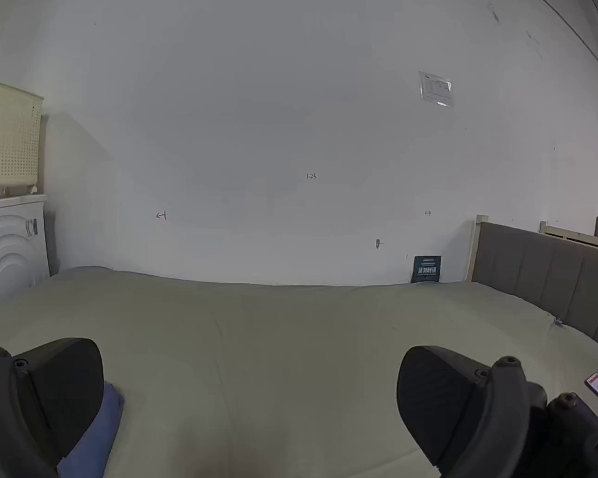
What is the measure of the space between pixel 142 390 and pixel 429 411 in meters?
0.53

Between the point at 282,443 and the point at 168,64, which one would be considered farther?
the point at 168,64

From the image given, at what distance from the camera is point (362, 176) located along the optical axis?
3.734ft

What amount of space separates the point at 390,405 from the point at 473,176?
127.9 centimetres

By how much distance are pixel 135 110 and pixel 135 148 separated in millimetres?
176

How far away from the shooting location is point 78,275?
0.85 meters

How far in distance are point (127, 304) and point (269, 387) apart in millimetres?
558

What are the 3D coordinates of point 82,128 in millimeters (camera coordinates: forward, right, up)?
(869, -995, 516)

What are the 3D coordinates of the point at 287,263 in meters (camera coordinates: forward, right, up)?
(1.152, -0.048, -0.109)

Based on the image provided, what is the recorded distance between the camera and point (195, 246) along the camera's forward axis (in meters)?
1.07

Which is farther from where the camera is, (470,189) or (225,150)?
(470,189)

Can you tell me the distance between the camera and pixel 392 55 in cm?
104.7

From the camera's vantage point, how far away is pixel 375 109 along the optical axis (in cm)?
108.9

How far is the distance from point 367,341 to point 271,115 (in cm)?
91.4

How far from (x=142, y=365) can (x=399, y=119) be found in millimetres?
1337

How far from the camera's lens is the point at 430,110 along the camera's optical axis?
1135mm

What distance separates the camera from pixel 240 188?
3.472 ft

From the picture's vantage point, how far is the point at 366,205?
1166 mm

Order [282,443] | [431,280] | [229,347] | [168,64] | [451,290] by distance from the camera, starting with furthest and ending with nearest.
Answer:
1. [431,280]
2. [451,290]
3. [168,64]
4. [229,347]
5. [282,443]

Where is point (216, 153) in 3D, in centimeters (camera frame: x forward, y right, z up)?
(101.3, -33.3, 35.4)

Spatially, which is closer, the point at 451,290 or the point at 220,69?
the point at 220,69

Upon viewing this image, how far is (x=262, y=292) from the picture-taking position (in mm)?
1016

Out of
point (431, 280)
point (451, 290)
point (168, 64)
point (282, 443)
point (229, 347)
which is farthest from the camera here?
point (431, 280)
